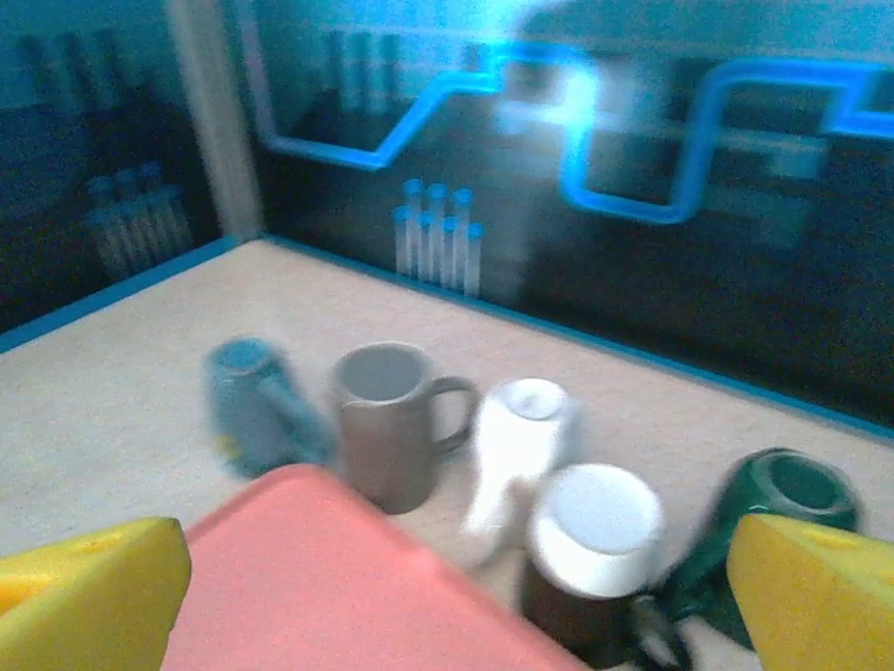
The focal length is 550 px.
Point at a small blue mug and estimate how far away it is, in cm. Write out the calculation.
Location: (268, 429)
Endpoints: (215, 350), (290, 461)
Size in pixels = sqrt((290 - 215)^2 + (461 - 350)^2) = 134 px
Actual size ≈ 11.1 cm
Distance = focal length * actual size / size in pixels = 550 * 11.1 / 134 = 45.6 cm
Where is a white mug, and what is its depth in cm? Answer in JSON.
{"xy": [525, 436], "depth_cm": 35.6}
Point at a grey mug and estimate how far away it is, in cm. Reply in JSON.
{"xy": [386, 385], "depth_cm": 38.6}
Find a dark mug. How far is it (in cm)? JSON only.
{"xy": [597, 517], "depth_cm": 30.4}
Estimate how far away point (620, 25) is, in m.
0.487
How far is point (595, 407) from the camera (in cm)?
53.3
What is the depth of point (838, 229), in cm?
46.8
